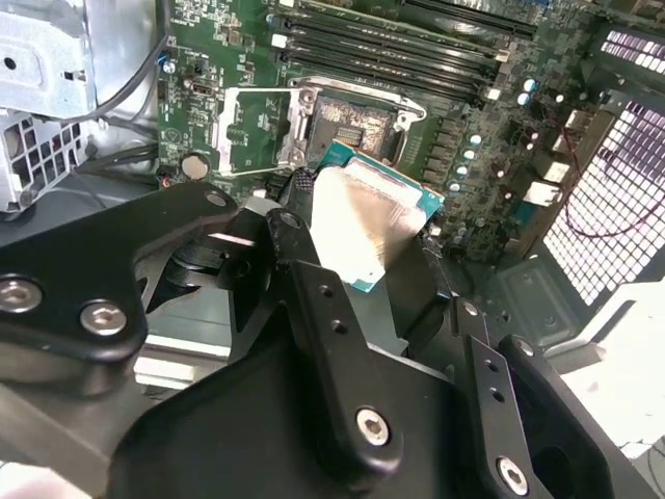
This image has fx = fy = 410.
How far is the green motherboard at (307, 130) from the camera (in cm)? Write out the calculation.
Actual span ≈ 29.4 cm
Endpoints: (160, 130), (552, 130)
Apparent span = 552 - 160 = 392 px
Depth = focal length · actual span / apparent span = 410 · 29.4 / 392 = 30.8 cm
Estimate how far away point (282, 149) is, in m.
0.32
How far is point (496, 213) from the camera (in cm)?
34.9
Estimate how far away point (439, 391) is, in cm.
8.6
